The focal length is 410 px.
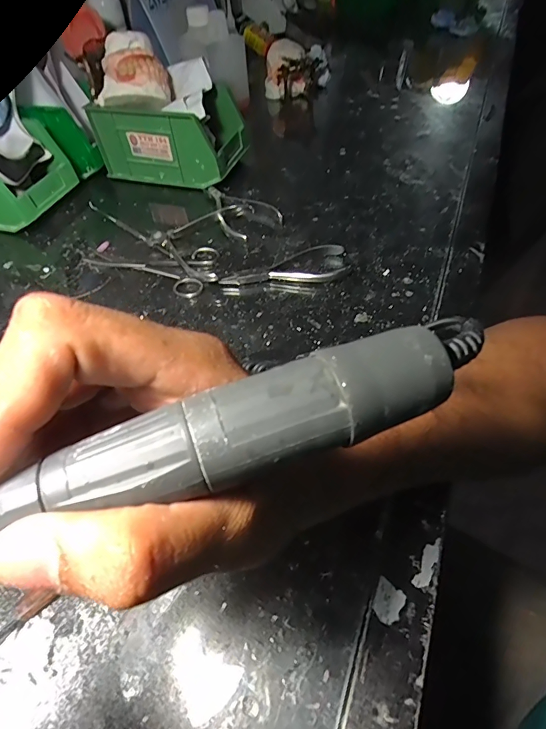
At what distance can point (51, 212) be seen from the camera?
0.503 m

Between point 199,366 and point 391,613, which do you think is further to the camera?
point 391,613

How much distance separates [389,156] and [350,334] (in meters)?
0.341

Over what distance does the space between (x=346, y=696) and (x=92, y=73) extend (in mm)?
628

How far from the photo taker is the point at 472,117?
64.3cm

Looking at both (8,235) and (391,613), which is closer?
(391,613)

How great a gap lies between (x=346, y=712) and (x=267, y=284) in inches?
12.58

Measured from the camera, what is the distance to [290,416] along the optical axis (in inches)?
4.06

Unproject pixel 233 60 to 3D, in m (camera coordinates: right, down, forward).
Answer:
(-0.062, -0.476, 0.638)

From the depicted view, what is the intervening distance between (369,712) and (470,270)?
351 mm

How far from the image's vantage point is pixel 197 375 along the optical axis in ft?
0.381

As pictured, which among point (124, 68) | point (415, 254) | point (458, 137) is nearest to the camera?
point (415, 254)

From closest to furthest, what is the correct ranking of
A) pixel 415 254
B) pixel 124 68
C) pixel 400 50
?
1. pixel 415 254
2. pixel 124 68
3. pixel 400 50

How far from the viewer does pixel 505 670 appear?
0.367 metres

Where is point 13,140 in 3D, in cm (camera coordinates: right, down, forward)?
(-29.2, -25.3, 45.8)

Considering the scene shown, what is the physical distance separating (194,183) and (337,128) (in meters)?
0.259

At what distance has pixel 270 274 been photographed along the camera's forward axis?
0.391 metres

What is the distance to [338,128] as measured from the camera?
62.0 cm

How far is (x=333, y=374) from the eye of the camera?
10.7 cm

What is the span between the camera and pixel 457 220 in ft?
1.458

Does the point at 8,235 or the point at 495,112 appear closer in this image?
the point at 8,235

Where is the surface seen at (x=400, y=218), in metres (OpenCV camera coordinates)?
(0.143, -0.163, 0.457)

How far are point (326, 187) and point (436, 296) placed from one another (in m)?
0.213
